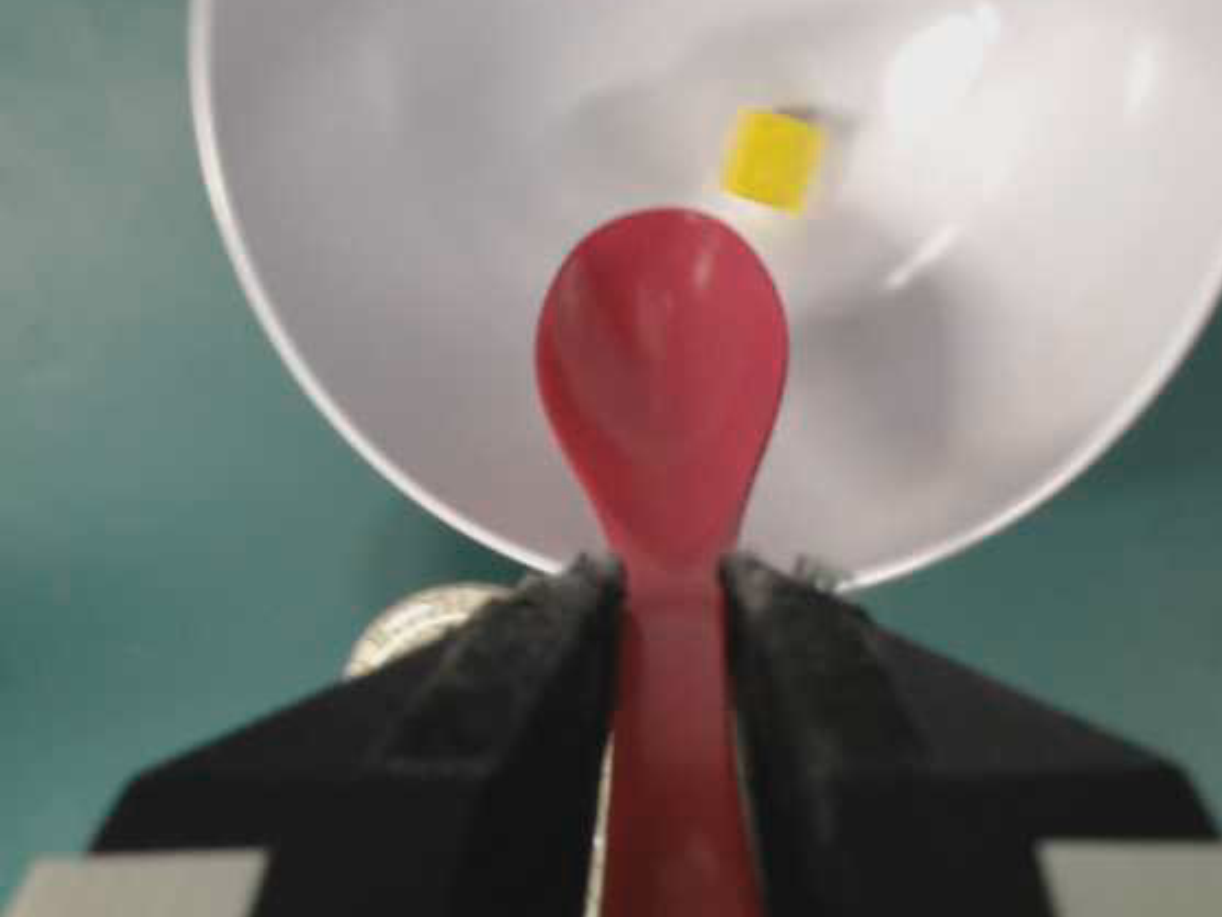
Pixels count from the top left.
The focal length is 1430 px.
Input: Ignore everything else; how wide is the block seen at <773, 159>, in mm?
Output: Probably around 16 millimeters.
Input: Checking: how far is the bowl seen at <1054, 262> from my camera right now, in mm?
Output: Depth: 220 millimeters.
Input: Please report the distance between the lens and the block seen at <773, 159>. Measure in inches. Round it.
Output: Roughly 9 inches.
